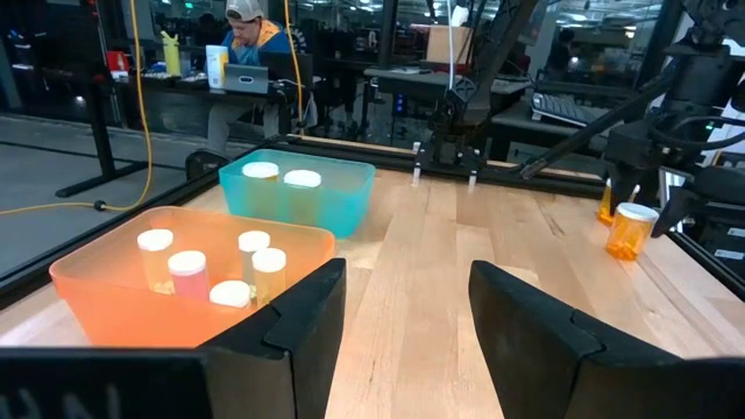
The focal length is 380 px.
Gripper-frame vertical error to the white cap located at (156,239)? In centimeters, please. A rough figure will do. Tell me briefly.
Move 7 cm down.
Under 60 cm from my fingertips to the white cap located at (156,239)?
Yes
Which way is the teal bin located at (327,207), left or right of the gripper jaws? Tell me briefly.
Left, that's it.
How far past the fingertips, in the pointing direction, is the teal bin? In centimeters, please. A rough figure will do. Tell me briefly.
Roughly 34 cm ahead of the tips.
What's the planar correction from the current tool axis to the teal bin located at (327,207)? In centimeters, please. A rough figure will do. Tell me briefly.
The gripper should go 7 cm left and 10 cm down.
